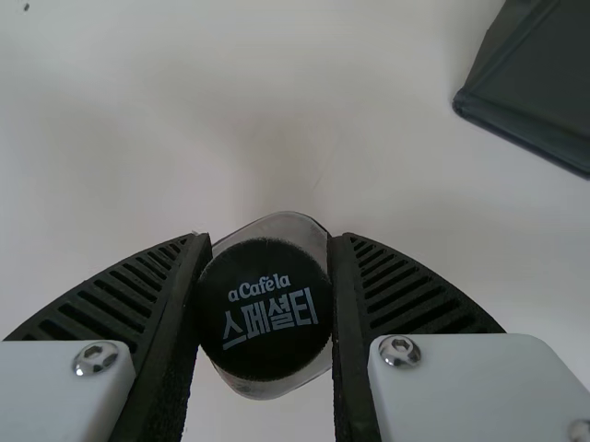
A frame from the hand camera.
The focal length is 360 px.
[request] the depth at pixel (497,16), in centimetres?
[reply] 28.4 cm.
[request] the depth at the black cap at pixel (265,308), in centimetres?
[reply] 9.3 cm.
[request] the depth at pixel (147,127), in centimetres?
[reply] 28.5 cm.
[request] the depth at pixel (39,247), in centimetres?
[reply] 27.2 cm.
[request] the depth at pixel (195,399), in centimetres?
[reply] 25.5 cm.
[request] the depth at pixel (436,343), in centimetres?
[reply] 6.6 cm.
